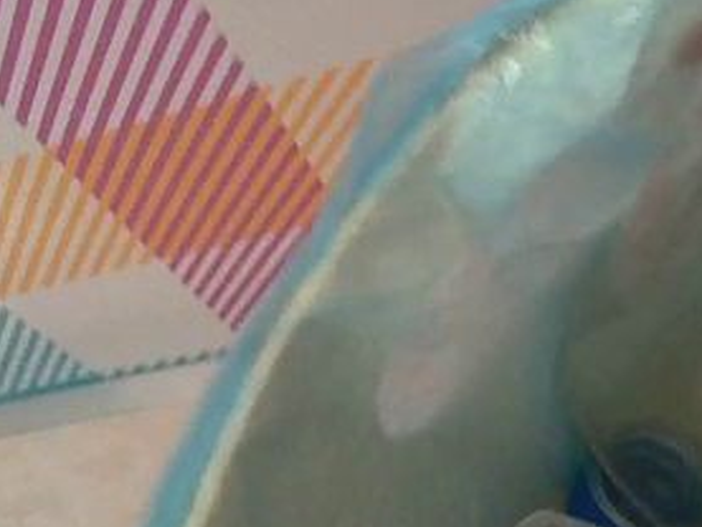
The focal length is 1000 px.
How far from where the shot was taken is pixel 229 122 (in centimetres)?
36.8

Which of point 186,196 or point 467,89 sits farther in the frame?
point 186,196

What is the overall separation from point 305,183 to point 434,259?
9.73 inches

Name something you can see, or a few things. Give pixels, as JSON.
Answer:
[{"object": "blue cap", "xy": [647, 482]}]

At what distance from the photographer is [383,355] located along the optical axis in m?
0.156

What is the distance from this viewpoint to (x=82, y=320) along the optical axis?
1.615 ft

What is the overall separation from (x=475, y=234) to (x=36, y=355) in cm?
40.8

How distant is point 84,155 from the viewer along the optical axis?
1.250ft

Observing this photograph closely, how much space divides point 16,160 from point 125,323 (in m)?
0.132

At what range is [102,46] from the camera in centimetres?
33.1

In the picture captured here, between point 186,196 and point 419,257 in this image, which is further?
point 186,196

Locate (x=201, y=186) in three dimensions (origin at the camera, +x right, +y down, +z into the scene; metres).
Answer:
(-0.059, -0.031, 0.400)

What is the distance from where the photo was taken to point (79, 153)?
37.9cm

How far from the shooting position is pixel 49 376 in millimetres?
541

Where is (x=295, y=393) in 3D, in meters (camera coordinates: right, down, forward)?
(-0.008, 0.019, 0.143)

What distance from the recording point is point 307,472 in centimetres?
14.7

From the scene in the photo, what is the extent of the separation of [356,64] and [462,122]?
7.89 inches
